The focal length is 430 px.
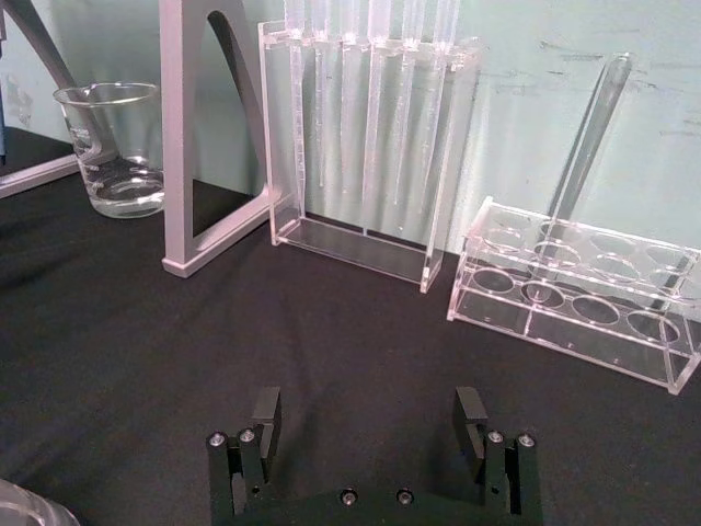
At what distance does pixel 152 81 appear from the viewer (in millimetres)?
493

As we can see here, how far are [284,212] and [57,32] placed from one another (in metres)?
0.399

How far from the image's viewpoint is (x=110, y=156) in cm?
40.9

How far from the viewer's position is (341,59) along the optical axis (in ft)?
1.204

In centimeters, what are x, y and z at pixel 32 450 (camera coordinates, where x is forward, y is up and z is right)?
(22.8, -10.0, -16.8)

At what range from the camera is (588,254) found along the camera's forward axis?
34.0 cm

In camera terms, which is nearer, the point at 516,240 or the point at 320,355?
the point at 320,355

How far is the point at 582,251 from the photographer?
34.2 centimetres

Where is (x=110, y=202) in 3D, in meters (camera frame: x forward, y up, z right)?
(0.432, 0.062, -0.240)

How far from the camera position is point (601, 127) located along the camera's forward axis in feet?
0.998

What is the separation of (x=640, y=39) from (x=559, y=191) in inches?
4.34

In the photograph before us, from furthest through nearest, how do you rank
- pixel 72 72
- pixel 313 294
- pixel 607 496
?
1. pixel 72 72
2. pixel 313 294
3. pixel 607 496

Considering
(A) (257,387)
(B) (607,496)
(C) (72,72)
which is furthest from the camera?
(C) (72,72)

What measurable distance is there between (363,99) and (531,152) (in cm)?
14.8

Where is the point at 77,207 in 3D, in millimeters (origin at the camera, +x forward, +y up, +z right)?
(458, 60, -290)

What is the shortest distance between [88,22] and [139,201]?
240 mm

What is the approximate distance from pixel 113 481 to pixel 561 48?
377 millimetres

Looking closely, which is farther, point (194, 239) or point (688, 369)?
point (194, 239)

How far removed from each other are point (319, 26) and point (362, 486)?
302 mm

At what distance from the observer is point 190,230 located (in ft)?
1.159

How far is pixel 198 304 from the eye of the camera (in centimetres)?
33.2

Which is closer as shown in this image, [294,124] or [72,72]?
[294,124]

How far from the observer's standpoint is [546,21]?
28.9 cm
